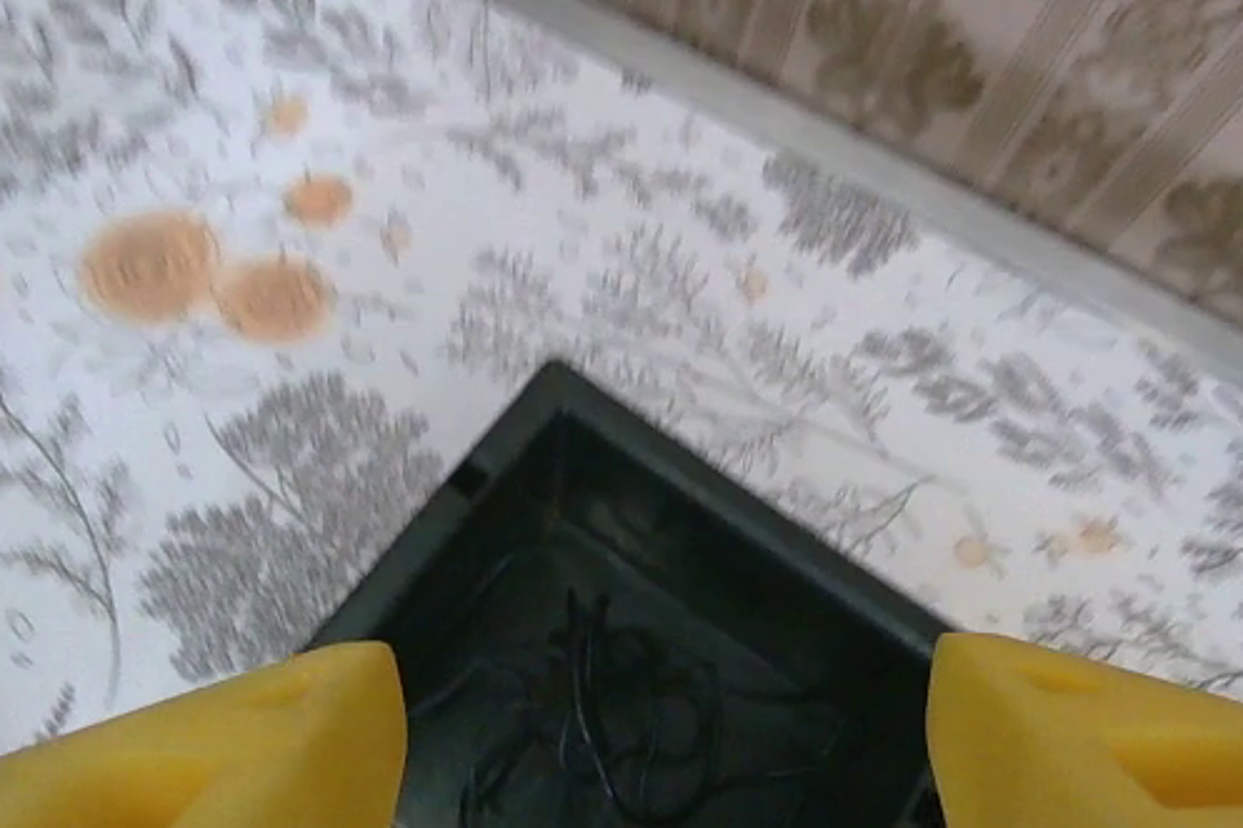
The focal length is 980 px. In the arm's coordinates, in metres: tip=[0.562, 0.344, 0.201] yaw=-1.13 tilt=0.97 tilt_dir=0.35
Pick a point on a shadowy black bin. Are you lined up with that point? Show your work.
Shadowy black bin: pixel (573, 506)
Spot straight below the gripper: (581, 804)
Offset right in the picture ≈ -0.004 m
Offset up in the picture ≈ 0.074 m
Picture right, in the arm's axes = (cos(yaw), sin(yaw)) = (cos(-1.13), sin(-1.13)) = (0.427, -0.904)
Picture up, in the arm's axes = (-sin(yaw), cos(yaw)) = (0.904, 0.427)
Move = offset right × picture right + offset up × picture up = -0.004 × (0.427, -0.904) + 0.074 × (0.904, 0.427) = (0.065, 0.035) m
Goal = tip + move = (0.562, 0.344) + (0.065, 0.035) = (0.627, 0.379) m
Distance to move = √(0.065² + 0.035²) = 0.074 m
Lined up (within 0.02 m)? 0.074 ≥ 0.02, so no
